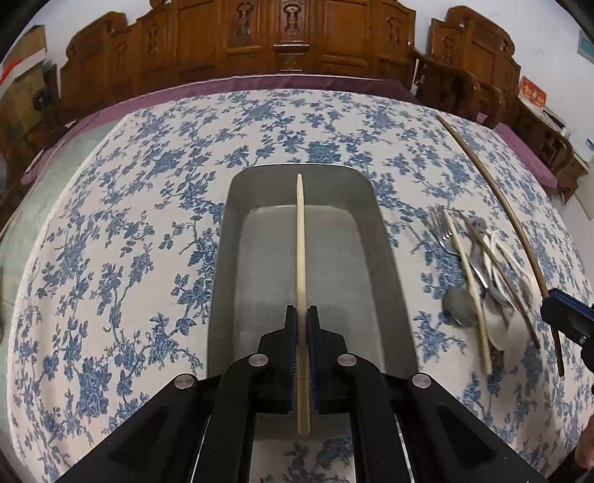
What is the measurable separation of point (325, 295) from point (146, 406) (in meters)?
0.162

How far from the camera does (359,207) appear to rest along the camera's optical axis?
9.01 inches

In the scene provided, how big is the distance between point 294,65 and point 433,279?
111.4 centimetres

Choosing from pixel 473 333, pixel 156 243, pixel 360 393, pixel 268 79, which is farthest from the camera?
pixel 268 79

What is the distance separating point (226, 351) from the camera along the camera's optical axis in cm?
14.9

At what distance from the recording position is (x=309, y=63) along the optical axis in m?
0.893

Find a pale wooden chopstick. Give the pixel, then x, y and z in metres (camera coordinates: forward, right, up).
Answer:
(300, 261), at (0.138, 0.002, -0.012)

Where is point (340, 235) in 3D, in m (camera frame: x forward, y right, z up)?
(0.230, 0.043, 0.006)

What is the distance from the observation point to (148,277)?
200mm

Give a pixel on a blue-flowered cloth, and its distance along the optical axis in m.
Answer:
[147,222], 0.239 m

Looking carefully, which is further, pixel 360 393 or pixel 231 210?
pixel 231 210

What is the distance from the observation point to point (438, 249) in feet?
0.746

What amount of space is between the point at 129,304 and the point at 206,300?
83 mm

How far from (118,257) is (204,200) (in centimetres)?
12.1

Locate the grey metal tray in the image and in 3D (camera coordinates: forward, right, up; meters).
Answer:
(259, 191), at (0.228, -0.036, 0.049)

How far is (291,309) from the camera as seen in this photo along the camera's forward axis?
11.8 cm

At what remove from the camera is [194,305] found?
18.7 cm

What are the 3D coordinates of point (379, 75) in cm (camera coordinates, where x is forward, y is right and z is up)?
(91.0, 39.1, 81.2)

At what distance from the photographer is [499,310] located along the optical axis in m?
0.183

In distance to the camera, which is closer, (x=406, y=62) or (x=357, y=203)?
(x=357, y=203)
